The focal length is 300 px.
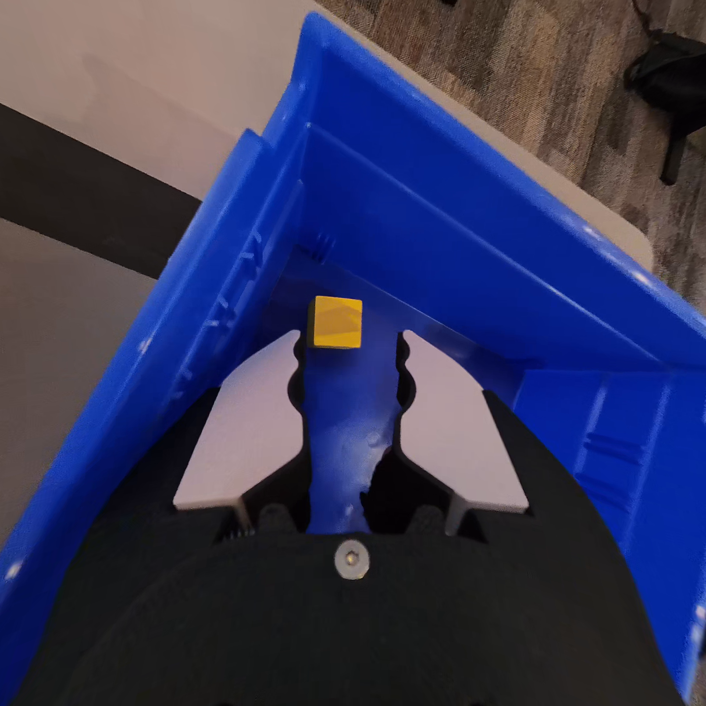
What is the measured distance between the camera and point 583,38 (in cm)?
125.7

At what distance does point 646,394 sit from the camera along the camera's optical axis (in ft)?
0.496

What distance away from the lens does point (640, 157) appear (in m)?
1.359

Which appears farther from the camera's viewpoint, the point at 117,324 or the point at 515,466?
the point at 117,324

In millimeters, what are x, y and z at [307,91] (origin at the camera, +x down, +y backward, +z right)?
(-72, -82, -12)

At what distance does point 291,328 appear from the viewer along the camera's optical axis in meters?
0.168

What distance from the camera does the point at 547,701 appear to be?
37 millimetres

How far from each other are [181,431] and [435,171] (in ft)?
0.352

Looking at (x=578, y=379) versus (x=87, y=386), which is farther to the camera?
(x=578, y=379)

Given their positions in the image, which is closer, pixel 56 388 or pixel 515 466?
pixel 515 466

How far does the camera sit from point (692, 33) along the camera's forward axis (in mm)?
1483

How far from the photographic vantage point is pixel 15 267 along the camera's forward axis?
13.4 centimetres

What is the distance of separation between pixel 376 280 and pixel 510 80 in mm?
1513

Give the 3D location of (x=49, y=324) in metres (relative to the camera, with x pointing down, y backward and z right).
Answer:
(-0.013, -0.137, -0.141)

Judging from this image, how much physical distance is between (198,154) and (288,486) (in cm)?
17.5

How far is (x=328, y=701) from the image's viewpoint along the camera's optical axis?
0.119 ft

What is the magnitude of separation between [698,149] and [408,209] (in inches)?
94.66

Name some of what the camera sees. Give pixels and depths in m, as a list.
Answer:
- black strip (76, 214): 0.141 m
- blue box (439, 229): 0.118 m
- yellow cube (337, 323): 0.148 m
